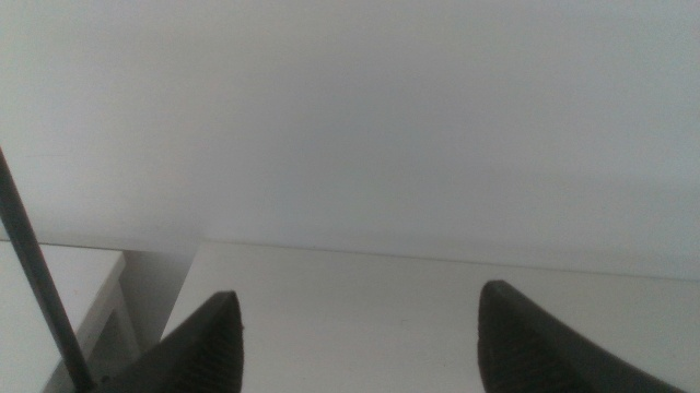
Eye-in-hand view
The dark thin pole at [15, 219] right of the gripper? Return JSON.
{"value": false}
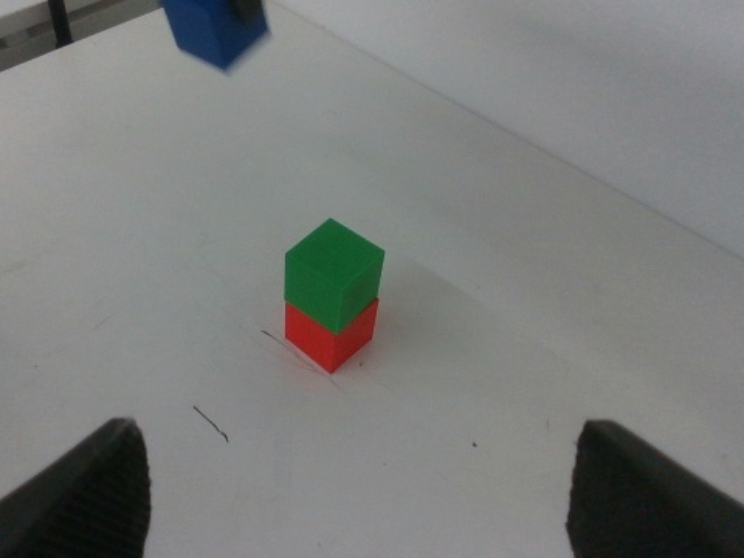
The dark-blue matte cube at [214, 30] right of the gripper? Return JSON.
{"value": false}
